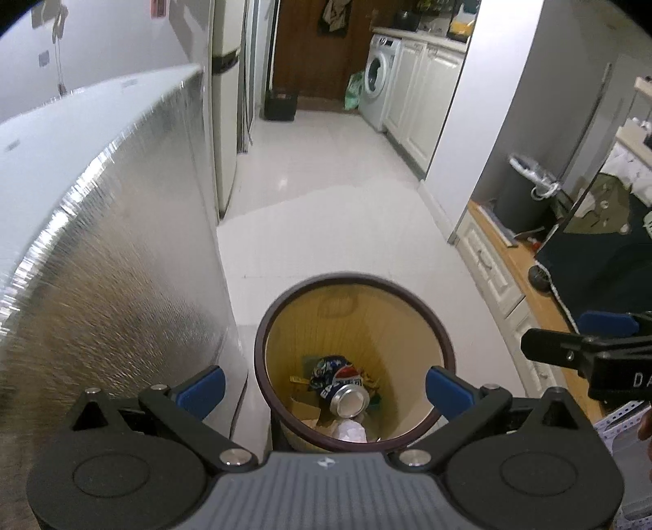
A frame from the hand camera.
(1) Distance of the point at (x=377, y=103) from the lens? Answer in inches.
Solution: Roughly 82.3 in
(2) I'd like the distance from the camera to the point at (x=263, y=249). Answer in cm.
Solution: Roughly 117.5 cm
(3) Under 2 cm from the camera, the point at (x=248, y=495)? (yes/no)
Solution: No
